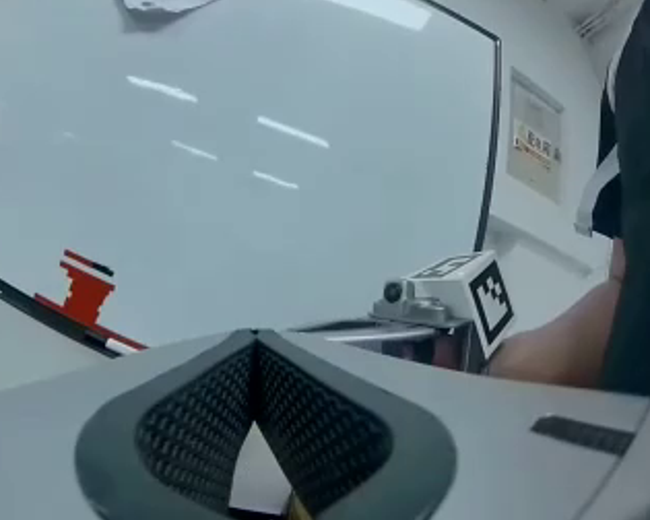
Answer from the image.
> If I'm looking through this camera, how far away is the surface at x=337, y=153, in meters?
0.530 m
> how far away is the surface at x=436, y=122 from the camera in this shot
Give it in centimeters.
59.1 cm
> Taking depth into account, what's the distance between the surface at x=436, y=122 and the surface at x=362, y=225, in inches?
10.7 in
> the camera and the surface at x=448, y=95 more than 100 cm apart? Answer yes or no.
No
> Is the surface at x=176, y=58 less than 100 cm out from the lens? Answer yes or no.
Yes
